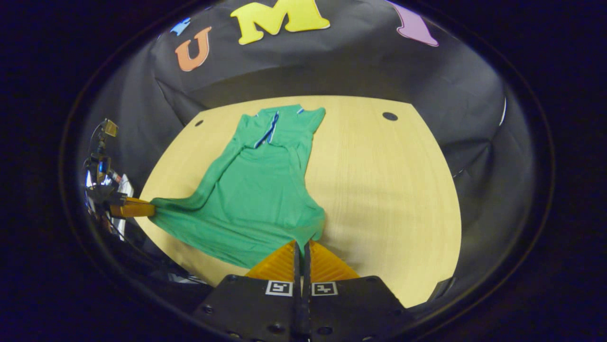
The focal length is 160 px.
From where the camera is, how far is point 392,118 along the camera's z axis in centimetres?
41.0

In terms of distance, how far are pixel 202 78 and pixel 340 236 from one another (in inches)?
34.61

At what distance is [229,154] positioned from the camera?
0.386m

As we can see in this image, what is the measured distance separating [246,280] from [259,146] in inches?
15.06

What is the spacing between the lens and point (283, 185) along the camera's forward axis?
0.315m

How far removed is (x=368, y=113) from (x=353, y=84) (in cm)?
15.8

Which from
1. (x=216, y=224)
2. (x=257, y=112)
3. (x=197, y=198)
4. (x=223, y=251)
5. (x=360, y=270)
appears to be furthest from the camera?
(x=257, y=112)

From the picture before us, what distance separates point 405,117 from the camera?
40.8 cm

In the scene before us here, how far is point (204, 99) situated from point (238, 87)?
25.7 cm

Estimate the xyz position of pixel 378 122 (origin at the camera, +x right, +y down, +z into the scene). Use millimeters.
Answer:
(228, -184, 405)

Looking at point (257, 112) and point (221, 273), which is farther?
point (257, 112)

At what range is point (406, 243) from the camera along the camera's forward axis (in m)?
0.204

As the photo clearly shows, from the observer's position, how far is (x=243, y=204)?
29.6cm

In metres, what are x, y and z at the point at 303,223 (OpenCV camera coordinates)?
(-0.001, 0.096, 0.252)

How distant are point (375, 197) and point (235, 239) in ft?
0.934

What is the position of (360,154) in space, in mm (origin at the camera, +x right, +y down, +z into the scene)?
(133, -56, 341)

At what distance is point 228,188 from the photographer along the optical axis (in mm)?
324

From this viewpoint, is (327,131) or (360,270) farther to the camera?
(327,131)

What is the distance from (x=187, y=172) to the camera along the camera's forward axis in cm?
39.0

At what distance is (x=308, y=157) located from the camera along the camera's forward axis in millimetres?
356

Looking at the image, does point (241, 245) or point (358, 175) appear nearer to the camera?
point (241, 245)

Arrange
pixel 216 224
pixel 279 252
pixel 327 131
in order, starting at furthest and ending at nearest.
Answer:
pixel 327 131, pixel 216 224, pixel 279 252

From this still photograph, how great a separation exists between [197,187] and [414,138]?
2.051ft
